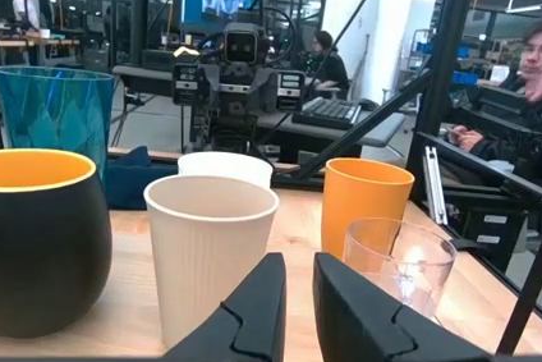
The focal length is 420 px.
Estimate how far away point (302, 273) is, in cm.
39.5
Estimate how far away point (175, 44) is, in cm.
117.3
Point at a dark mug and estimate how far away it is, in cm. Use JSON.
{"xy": [13, 202], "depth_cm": 22.2}
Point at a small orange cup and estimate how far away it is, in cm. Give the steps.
Pixel: (368, 186)
Endpoints: (324, 205), (402, 215)
Size in the image = √((402 − 324)² + (215 − 205)²) = 79 px
Real size ≈ 6.9 cm
Depth = focal length × real size ÷ size in the image = 420 × 6.9 ÷ 79 = 36.7 cm
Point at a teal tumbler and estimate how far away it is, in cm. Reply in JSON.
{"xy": [56, 100], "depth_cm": 31.3}
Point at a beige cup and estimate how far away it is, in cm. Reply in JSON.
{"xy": [212, 225], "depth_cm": 22.5}
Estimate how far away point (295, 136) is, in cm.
104.2
